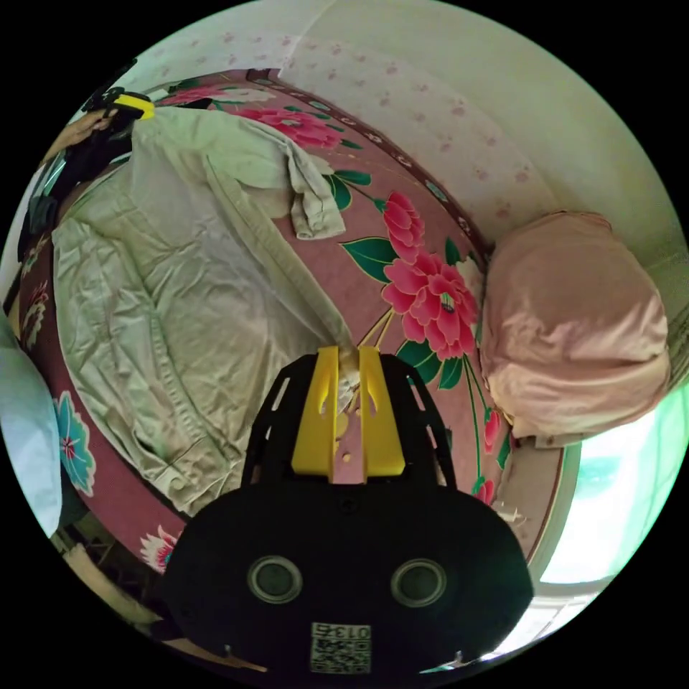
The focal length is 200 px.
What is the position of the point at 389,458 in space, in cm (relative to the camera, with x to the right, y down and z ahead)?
(1.4, 3.6, 6.2)

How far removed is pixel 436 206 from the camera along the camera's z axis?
81.1cm

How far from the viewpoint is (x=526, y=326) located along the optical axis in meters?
0.537

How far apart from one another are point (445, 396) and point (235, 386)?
49.5 centimetres

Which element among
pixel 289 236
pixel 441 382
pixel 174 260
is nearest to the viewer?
pixel 174 260

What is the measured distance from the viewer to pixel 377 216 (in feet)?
1.834

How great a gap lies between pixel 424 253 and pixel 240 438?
73.3 cm

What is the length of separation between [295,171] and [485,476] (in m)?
1.095

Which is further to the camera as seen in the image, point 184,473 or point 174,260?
point 174,260

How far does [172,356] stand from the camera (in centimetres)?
23.7

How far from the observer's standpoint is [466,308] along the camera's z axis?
26.29 inches

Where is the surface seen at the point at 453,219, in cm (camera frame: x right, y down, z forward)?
(57.2, -70.1, 86.5)

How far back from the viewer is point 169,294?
0.815ft

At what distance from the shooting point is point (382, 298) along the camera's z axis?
47.7 centimetres

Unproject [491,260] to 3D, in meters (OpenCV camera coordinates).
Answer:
(0.785, -0.485, 0.863)

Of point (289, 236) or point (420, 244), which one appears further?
point (420, 244)

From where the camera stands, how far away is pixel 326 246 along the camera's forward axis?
1.418ft

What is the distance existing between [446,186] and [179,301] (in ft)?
4.980

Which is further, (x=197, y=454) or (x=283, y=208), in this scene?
(x=283, y=208)

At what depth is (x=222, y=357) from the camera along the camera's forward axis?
0.276 m

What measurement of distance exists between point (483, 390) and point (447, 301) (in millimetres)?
336

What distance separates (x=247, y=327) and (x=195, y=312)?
91mm

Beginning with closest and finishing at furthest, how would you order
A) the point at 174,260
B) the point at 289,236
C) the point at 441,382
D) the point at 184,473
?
the point at 184,473
the point at 174,260
the point at 289,236
the point at 441,382
